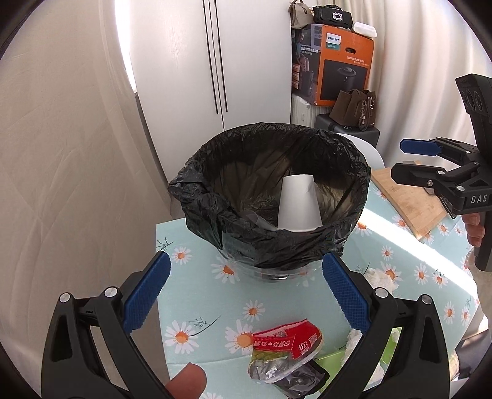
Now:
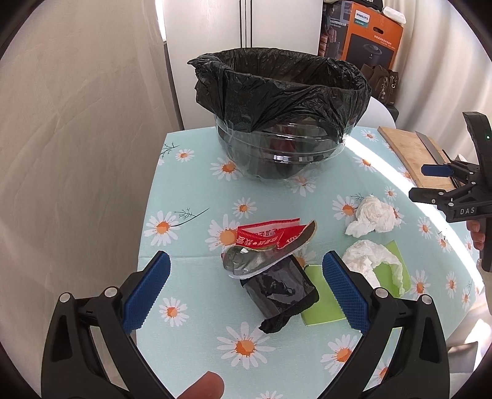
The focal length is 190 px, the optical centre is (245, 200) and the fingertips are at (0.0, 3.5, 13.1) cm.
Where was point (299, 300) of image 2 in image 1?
[315, 385]
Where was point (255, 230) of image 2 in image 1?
[268, 334]
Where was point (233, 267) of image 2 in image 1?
[258, 373]
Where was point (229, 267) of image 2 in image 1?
[255, 375]
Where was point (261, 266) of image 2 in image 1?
[281, 370]
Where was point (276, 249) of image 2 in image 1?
[292, 358]
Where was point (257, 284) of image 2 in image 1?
[279, 382]
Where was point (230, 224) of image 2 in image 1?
[244, 328]
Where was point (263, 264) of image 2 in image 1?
[283, 367]
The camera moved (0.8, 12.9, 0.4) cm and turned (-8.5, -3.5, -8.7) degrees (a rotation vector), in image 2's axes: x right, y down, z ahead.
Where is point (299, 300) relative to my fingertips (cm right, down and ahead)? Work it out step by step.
Same point in image 1: (315, 385)
Lens distortion: too large to triangulate
Estimated depth ~ 16.9 cm
Right of the camera ~ 5.5 cm
Down from the camera ~ 10.2 cm
From the fingertips = (right, down, depth) - fingertips = (5.5, 10.2, 16.9) - (0.0, 3.5, 13.1) = (5.5, 6.7, 3.8) cm
Is that point where the fingertips would close? no
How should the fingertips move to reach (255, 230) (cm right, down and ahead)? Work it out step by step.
Same point in image 1: (268, 334)
Lens distortion: too large to triangulate
Estimated depth ~ 25.4 cm
Right of the camera ~ 1.3 cm
Down from the camera ~ 4.2 cm
From the fingertips = (right, down, depth) - fingertips = (1.3, 4.2, 25.4) - (0.0, 3.5, 13.1) = (1.3, 0.7, 12.3) cm
Is that point where the fingertips would close? no
